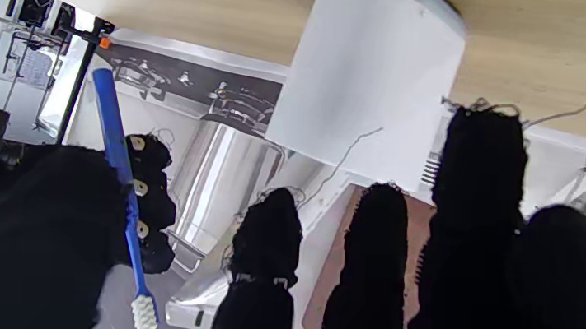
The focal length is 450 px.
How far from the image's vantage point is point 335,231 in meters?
0.71

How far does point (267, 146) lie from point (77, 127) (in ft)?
2.05

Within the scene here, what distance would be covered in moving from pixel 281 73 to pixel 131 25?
372mm

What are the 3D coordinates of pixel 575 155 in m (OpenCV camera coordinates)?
(0.326, -0.011, 0.493)

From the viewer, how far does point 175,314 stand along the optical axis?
0.768 feet

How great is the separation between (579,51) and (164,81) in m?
0.86

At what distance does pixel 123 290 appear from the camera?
94.1 centimetres

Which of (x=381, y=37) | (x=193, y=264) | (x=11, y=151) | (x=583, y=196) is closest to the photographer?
(x=381, y=37)

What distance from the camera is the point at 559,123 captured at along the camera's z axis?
46.2cm

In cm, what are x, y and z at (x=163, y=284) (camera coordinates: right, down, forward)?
(-24.3, 22.8, 88.7)

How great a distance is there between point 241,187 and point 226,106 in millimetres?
163

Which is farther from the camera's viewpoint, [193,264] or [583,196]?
[193,264]

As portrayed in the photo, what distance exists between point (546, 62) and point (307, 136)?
186 millimetres

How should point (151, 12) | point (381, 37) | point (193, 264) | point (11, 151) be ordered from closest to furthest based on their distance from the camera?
point (381, 37) < point (11, 151) < point (151, 12) < point (193, 264)

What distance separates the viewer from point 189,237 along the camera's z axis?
2.839 feet

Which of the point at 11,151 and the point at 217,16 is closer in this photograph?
the point at 11,151

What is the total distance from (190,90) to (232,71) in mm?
119

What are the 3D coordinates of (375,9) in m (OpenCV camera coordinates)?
(0.045, -0.084, 0.237)

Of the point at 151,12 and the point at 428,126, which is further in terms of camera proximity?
the point at 151,12

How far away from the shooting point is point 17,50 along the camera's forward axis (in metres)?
4.47

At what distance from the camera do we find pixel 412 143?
0.25 metres

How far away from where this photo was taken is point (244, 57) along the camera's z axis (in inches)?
33.60

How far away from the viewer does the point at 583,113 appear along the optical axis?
15.44 inches
